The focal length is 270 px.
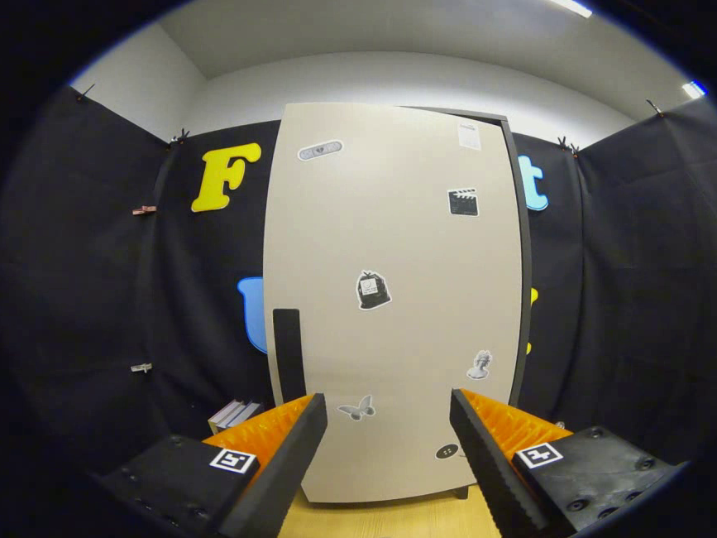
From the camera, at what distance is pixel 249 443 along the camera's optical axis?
84 millimetres

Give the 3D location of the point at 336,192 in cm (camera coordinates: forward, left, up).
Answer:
(30.1, 2.7, 10.1)

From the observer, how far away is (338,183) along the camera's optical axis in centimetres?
30.1

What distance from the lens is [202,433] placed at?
68.4cm

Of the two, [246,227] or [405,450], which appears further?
[246,227]

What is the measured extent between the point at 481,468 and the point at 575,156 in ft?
4.633

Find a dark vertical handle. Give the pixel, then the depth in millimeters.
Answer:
[288,353], 285 millimeters

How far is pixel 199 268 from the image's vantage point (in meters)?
0.800

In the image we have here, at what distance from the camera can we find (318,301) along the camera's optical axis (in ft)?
0.963

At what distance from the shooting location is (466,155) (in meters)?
0.309

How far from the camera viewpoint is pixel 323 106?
0.307 meters

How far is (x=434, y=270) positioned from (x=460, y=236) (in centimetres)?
5.7

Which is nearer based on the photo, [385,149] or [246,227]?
[385,149]

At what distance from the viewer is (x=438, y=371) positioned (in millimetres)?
290

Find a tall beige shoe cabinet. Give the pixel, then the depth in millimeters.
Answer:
[396, 303], 294 millimeters

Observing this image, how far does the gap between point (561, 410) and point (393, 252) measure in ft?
4.009

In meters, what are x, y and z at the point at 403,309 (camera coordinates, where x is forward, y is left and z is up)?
(0.294, -0.050, -0.051)

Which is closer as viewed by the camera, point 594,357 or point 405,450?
point 405,450

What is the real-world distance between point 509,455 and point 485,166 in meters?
0.359
